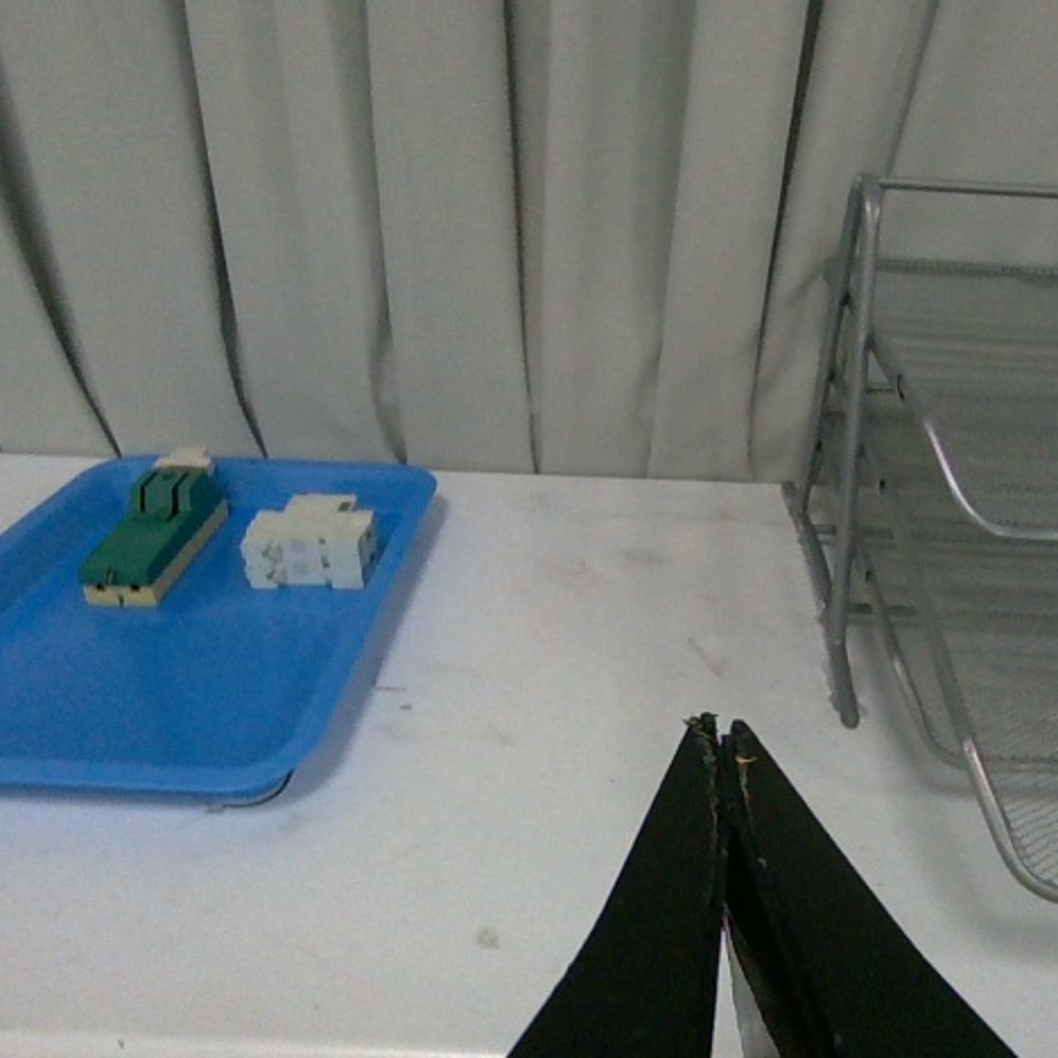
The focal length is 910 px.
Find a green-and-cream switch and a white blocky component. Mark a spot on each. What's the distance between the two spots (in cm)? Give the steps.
Green-and-cream switch: at (152, 532), depth ~ 59.6 cm
White blocky component: at (304, 545), depth ~ 57.9 cm
Offset in the image plane ~ 10.8 cm
Depth offset = 59.6 - 57.9 = 1.7 cm
Total distance = sqrt(offset in the image plane**2 + depth offset**2) = sqrt(10.8**2 + 1.7**2) = 10.9 cm
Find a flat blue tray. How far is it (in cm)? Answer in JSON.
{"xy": [37, 697], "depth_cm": 49.5}
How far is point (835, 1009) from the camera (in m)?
0.06
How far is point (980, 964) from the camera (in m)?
0.37
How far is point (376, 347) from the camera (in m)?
0.68
